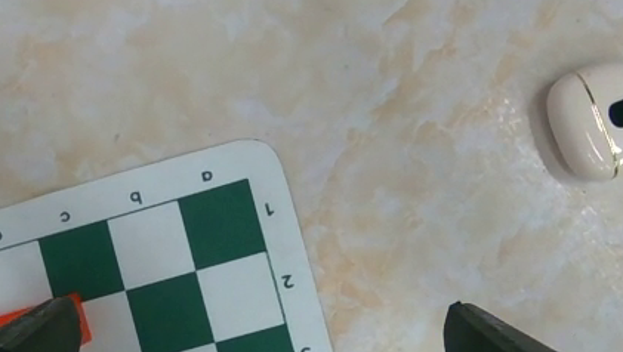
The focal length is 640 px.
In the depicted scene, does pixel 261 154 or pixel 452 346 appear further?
pixel 261 154

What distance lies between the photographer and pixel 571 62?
33.3 centimetres

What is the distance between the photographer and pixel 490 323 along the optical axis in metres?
0.13

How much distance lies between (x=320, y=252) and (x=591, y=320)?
0.14 meters

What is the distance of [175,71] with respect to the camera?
1.068 feet

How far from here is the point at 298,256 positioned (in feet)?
1.04

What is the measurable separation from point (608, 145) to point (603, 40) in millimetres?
60

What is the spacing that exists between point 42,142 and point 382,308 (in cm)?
19.2

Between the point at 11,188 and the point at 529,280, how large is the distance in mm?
265

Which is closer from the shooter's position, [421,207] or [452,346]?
[452,346]

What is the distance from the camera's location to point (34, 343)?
0.12 metres

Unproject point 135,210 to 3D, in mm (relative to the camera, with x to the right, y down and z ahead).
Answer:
(-89, 18, 316)

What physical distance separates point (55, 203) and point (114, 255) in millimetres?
40

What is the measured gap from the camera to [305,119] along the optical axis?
0.33 metres

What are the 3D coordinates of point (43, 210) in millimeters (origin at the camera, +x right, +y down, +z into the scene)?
(-137, 18, 315)

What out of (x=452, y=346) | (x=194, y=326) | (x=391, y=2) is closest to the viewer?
(x=452, y=346)

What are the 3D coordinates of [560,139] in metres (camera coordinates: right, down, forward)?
(0.117, -0.016, 0.317)

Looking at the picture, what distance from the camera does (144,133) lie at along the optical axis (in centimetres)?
32.2

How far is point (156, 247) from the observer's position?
1.033ft

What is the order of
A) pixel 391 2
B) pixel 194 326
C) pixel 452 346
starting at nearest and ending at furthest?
pixel 452 346 → pixel 194 326 → pixel 391 2

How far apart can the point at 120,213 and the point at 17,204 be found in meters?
0.05

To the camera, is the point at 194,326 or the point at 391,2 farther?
the point at 391,2

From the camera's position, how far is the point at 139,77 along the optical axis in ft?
1.06
